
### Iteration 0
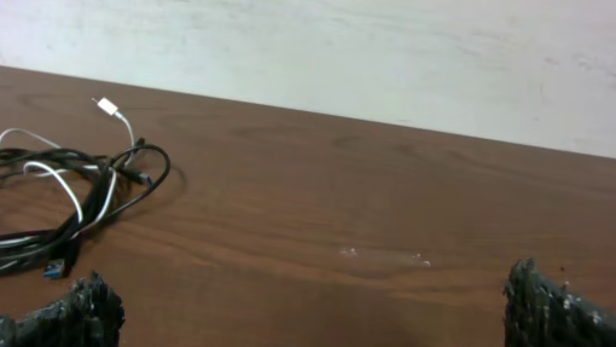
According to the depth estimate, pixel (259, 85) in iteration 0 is 602mm from the camera.
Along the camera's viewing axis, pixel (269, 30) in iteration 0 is 558mm out.

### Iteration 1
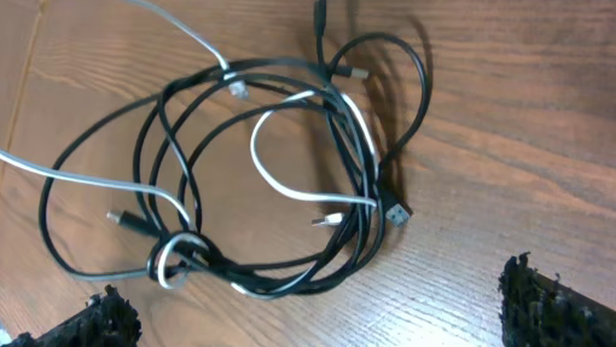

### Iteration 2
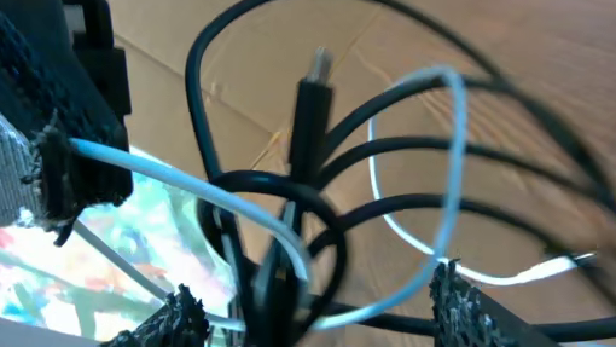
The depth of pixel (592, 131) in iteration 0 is 592mm.
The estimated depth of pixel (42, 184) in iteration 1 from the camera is 660mm.
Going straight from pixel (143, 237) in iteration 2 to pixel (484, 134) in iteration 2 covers 870mm.
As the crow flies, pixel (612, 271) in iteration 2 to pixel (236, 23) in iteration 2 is 722mm.
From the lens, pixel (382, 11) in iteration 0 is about 531mm away.
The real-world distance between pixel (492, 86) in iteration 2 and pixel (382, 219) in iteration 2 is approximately 198mm.
